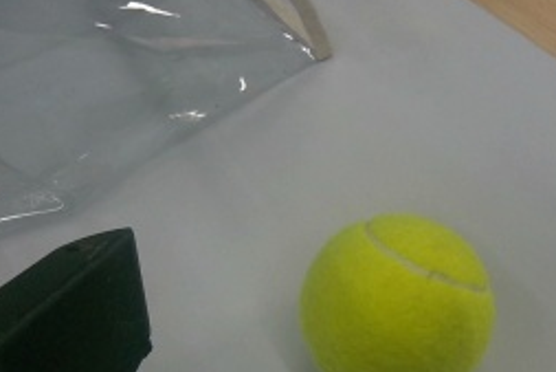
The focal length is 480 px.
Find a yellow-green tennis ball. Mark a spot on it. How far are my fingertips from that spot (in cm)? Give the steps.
Where the fingertips would meet: pixel (384, 280), depth ≈ 11.2 cm
Yellow-green tennis ball: pixel (396, 296), depth ≈ 14.4 cm
Ahead = object depth - fingertip depth = 14.4 - 11.2 = 3.2 cm
Right of the fingertips ≈ 0.6 cm
Down from the fingertips ≈ 0.7 cm
Distance = √(ahead² + right² + down²) = √(3.2² + 0.6² + 0.7²) = 3.3 cm
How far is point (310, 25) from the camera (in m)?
0.26
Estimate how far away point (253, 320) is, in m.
0.20
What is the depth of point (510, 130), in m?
0.26
